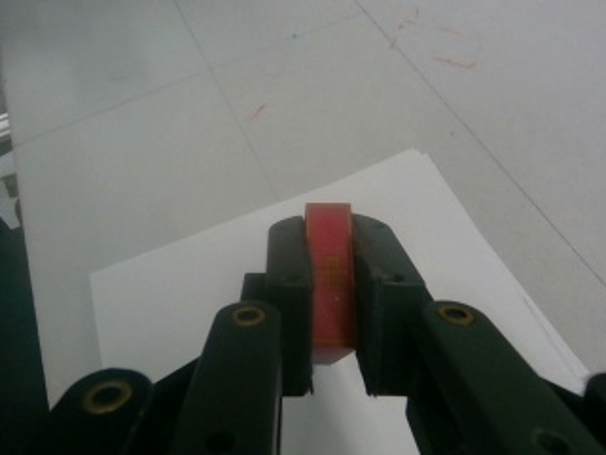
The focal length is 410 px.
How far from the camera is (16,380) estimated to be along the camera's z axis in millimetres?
190

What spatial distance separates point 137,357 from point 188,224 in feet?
0.184

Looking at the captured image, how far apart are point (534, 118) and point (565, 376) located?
11.2 cm

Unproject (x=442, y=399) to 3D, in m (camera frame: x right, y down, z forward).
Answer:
(0.021, 0.026, 0.063)

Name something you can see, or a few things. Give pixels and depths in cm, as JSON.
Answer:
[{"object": "small red block", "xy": [328, 275], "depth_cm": 9.4}]

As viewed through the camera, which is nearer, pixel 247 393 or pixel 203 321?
pixel 247 393

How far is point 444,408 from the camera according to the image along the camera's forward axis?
62 mm

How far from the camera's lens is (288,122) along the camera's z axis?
0.196m

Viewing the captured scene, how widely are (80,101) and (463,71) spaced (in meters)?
0.195

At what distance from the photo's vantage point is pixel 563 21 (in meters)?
0.217

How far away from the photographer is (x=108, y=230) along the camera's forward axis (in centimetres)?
17.4

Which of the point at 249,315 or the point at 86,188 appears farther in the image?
the point at 86,188

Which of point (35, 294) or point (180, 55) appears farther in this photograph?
point (180, 55)

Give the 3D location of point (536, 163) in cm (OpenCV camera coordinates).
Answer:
(9.9, -2.7, 17.7)

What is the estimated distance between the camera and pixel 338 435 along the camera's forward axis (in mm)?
133

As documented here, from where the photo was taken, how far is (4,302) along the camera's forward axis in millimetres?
221

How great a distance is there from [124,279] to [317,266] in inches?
3.99

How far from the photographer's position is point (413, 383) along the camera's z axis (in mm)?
76
